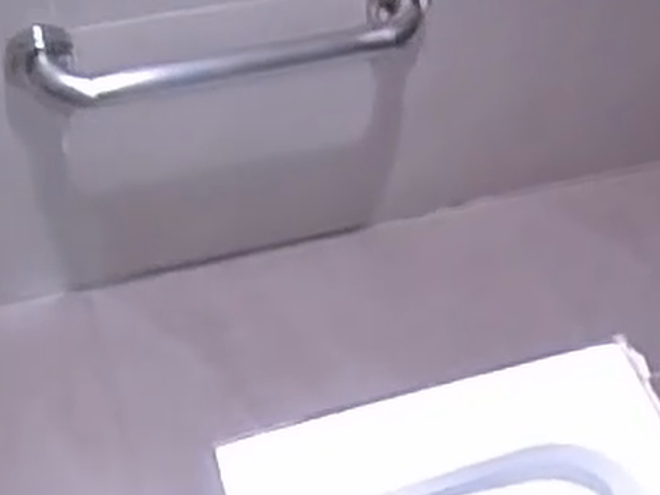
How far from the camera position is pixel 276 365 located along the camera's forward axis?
1.440m

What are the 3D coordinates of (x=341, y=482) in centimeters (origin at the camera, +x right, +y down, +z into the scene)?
(1.3, 26.9, 129.0)

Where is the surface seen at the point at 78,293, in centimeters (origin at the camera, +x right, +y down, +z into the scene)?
(-30.1, 5.5, 134.6)

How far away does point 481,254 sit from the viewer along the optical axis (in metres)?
1.553

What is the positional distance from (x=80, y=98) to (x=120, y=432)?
46.0 centimetres

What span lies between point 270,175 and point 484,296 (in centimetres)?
36.3

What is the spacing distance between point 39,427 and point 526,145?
733 millimetres

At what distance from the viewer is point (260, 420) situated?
1.429m

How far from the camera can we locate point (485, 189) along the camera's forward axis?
1.543 m

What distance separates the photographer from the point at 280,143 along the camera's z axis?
4.472 feet

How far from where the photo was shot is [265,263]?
1435 millimetres

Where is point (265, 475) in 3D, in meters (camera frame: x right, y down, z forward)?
(-0.073, 0.258, 1.273)

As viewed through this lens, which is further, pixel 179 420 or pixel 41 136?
pixel 179 420

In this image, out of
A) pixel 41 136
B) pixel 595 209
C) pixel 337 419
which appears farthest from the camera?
pixel 595 209

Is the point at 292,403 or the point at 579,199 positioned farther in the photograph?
the point at 579,199

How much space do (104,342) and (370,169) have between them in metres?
0.395

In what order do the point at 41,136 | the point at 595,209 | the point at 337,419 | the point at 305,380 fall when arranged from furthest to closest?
the point at 595,209
the point at 305,380
the point at 337,419
the point at 41,136

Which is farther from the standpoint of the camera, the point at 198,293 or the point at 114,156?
the point at 198,293

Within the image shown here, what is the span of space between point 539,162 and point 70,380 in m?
0.688

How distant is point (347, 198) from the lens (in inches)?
57.28

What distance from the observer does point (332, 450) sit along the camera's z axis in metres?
1.302

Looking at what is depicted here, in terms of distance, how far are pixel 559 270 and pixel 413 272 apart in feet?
0.713

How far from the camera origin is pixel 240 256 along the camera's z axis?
1425mm
